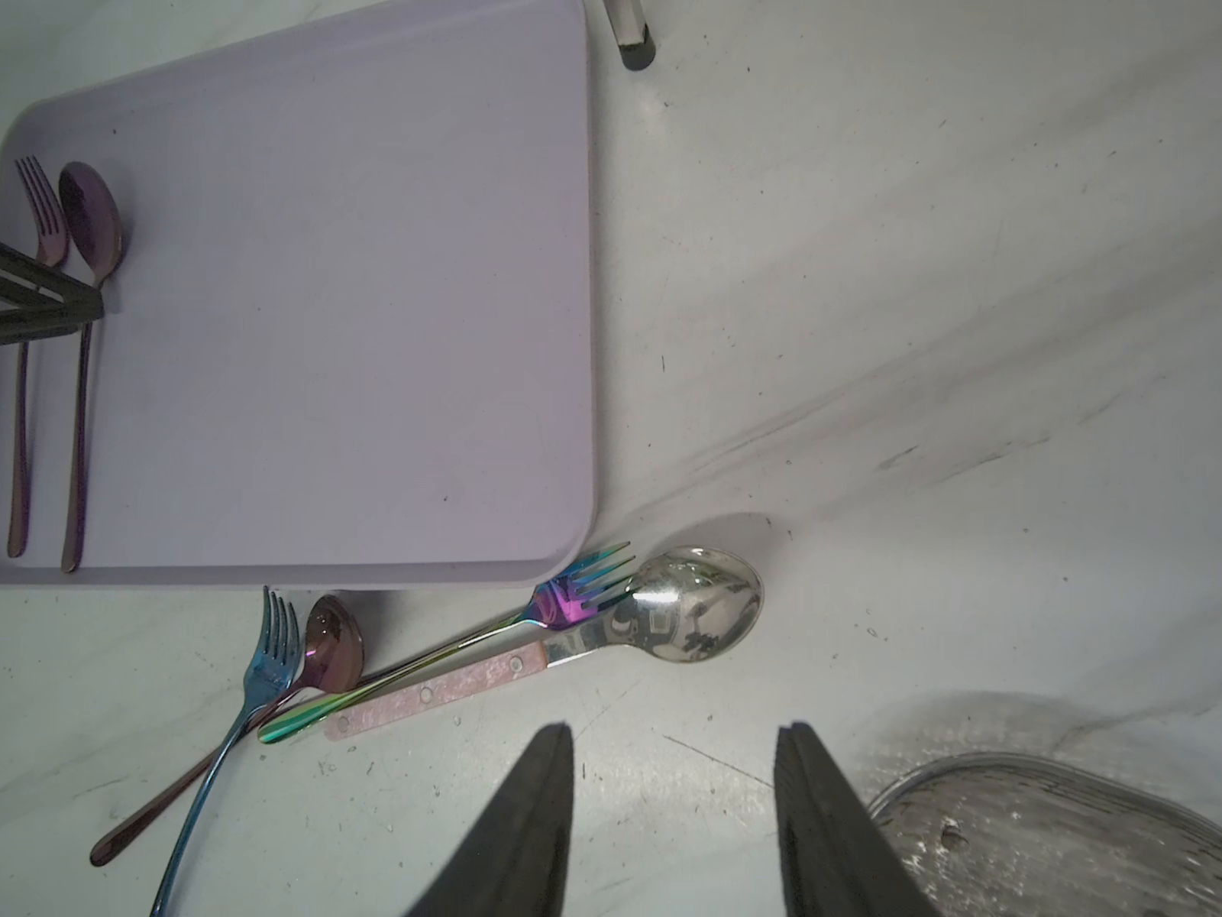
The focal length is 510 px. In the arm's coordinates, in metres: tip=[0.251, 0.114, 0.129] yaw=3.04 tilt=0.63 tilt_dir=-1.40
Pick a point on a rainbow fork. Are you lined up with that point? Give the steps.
Rainbow fork: at (564, 597)
Going straight down, the gripper lands at: (733, 648)
Error right in the picture: about -0.072 m
Error up in the picture: about 0.014 m
Picture right, in the arm's axes = (cos(yaw), sin(yaw)) = (cos(3.04), sin(3.04)) = (-0.995, 0.101)
Picture up, in the arm's axes = (-sin(yaw), cos(yaw)) = (-0.101, -0.995)
Move = error right * picture right + error up * picture up = -0.072 * (-0.995, 0.101) + 0.014 * (-0.101, -0.995) = (0.070, -0.021) m
Goal = tip + move = (0.251, 0.114) + (0.070, -0.021) = (0.321, 0.093) m
Length of the move = sqrt(0.070^2 + (-0.021)^2) = 0.073 m
Lined up (within 0.02 m)? 0.073 >= 0.02, so no
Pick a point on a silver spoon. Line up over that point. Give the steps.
Silver spoon: at (693, 603)
Going straight down, the gripper lands at: (733, 648)
Error right in the picture: about -0.014 m
Error up in the picture: about 0.015 m
Picture right, in the arm's axes = (cos(yaw), sin(yaw)) = (cos(3.04), sin(3.04)) = (-0.995, 0.101)
Picture up, in the arm's axes = (-sin(yaw), cos(yaw)) = (-0.101, -0.995)
Move = error right * picture right + error up * picture up = -0.014 * (-0.995, 0.101) + 0.015 * (-0.101, -0.995) = (0.012, -0.016) m
Goal = tip + move = (0.251, 0.114) + (0.012, -0.016) = (0.263, 0.098) m
Length of the move = sqrt(0.012^2 + (-0.016)^2) = 0.02000 m
Lined up before moving (within 0.02 m)? 0.02000 >= 0.02, so no
